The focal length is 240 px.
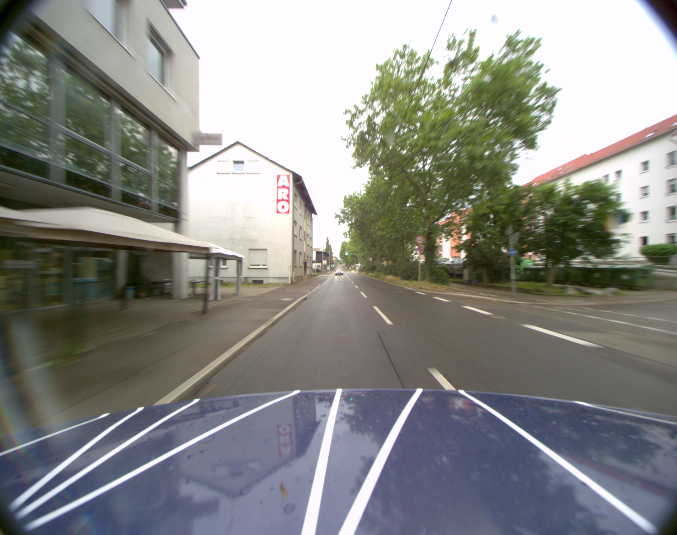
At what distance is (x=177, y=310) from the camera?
8614 millimetres

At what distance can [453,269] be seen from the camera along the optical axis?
27574mm

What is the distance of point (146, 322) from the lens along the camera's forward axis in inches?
268

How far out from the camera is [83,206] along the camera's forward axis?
7047 mm

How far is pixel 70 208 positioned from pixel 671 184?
44574 mm

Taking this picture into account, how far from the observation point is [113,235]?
470 cm

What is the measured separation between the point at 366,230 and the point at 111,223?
34.2 metres

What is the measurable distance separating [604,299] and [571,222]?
421cm

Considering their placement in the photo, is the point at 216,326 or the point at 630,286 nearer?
the point at 216,326

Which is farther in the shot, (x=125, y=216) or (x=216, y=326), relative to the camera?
(x=125, y=216)

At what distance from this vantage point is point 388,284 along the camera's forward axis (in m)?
22.9

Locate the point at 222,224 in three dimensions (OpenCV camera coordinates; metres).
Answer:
(-10.83, -4.22, 21.94)

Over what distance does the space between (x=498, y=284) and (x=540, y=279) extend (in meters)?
3.93

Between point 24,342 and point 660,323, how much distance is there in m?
16.6

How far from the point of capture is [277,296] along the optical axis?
45.6 ft

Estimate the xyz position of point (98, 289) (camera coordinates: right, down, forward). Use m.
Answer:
(-9.47, 0.76, 9.34)

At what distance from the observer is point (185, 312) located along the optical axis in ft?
27.2

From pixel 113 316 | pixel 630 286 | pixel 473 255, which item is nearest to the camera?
pixel 113 316

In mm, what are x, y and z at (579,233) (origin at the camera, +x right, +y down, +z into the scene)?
(13760, -2113, 13660)

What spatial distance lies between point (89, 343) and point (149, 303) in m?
5.44

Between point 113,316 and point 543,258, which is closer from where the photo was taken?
point 113,316

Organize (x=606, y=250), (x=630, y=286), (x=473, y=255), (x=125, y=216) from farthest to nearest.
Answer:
(x=473, y=255), (x=630, y=286), (x=606, y=250), (x=125, y=216)

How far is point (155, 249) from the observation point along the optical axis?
17.6 feet
